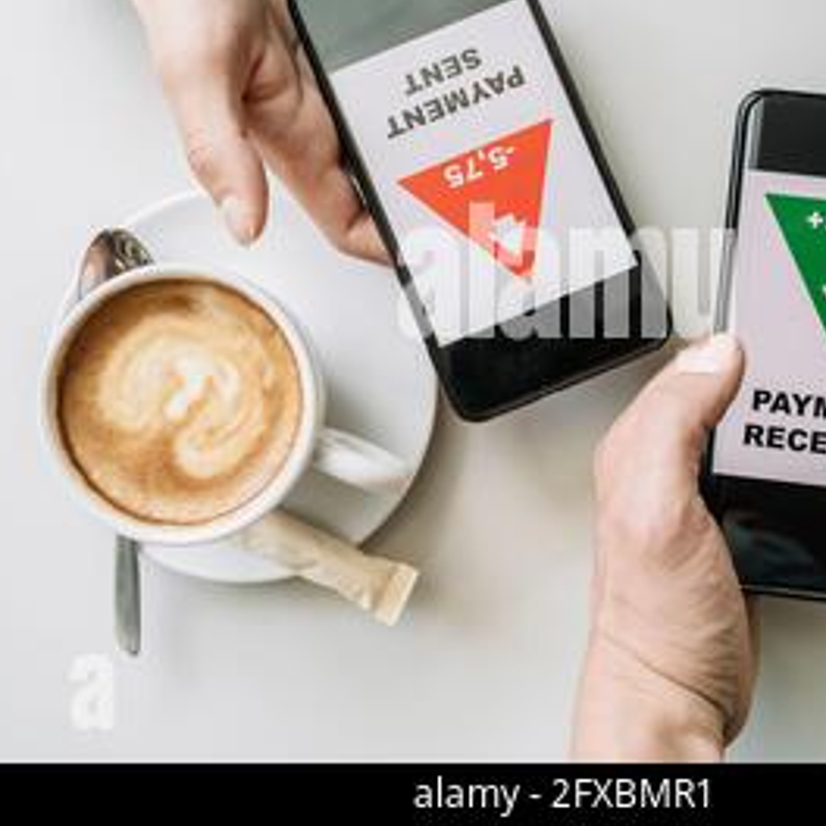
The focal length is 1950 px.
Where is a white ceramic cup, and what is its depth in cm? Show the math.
Position in the image: (301, 452)
Endpoints: (48, 358), (402, 489)
Size in pixels = √((402 - 48)² + (489 - 358)²) = 377 px
Actual size ≈ 10.9 cm
Distance from the camera = focal length × actual size / size in pixels = 1950 × 10.9 / 377 = 56.4 cm
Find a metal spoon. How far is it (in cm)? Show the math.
Position in the image: (126, 552)
Endpoints: (107, 229), (132, 655)
Size in pixels = √((132 - 107)² + (655 - 229)²) = 427 px
Actual size ≈ 13.1 cm
Distance from the camera = focal length × actual size / size in pixels = 1950 × 13.1 / 427 = 59.8 cm
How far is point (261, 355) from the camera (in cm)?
57.0
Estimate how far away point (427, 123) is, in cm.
59.0
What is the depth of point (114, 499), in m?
0.567
